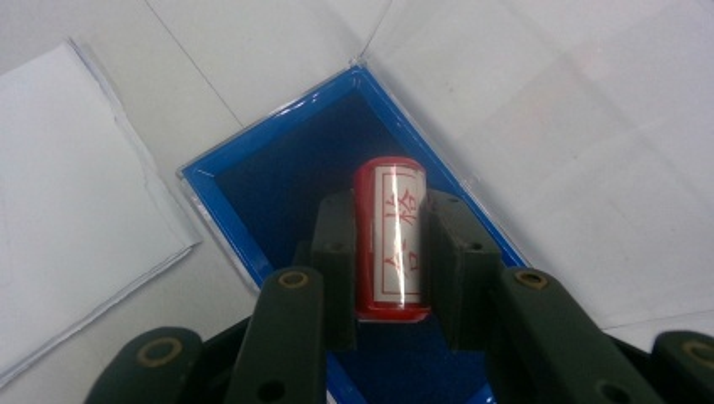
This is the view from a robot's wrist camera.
depth of the spot at pixel column 463, row 179	15.7 centimeters
blue-lined tray pixel	column 278, row 177
the red cylindrical stamp depth	9.0 centimeters
the sheet seen at column 74, row 192 z distance from camera	14.0 centimeters
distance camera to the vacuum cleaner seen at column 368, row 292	not in view
